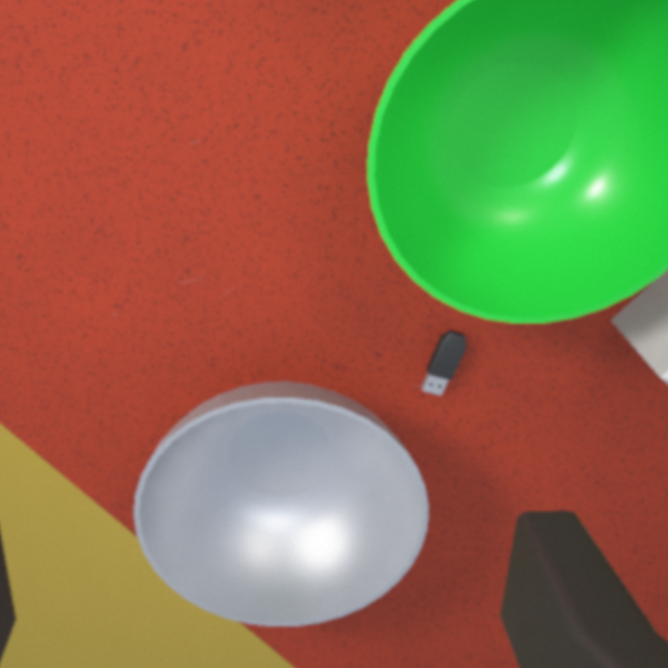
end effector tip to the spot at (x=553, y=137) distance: 12.7 inches
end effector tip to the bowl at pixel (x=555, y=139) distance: 12.7 inches
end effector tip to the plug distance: 12.8 inches
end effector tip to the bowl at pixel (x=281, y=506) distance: 14.6 inches
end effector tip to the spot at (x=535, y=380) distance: 14.2 inches
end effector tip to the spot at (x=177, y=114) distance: 11.6 inches
